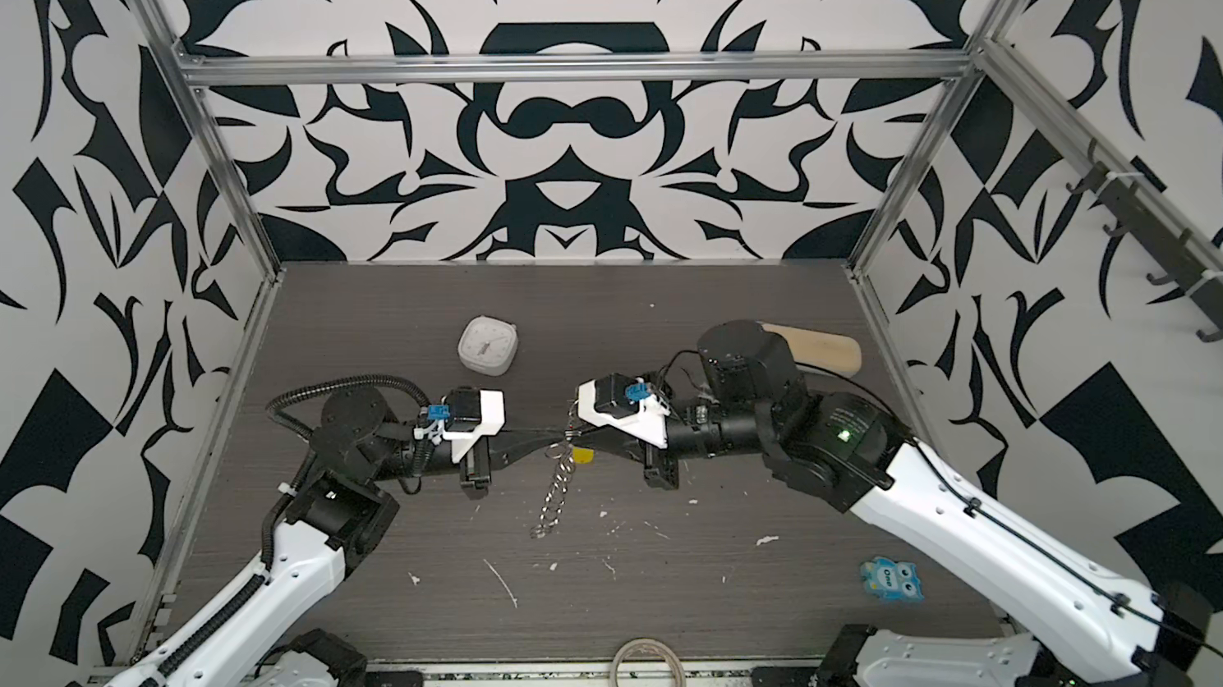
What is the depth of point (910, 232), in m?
1.127
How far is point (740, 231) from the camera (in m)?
1.227
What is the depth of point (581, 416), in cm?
53.6
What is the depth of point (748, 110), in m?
1.018
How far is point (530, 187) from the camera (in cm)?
113.9
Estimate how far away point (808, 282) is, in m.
1.220
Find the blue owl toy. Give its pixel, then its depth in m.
(900, 583), 0.833 m
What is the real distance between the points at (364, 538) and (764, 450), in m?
0.357
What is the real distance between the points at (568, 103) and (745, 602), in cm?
79.4
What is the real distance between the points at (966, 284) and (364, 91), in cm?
100.9
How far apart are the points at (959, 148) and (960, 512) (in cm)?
79.2
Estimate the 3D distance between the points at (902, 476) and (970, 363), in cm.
65.1
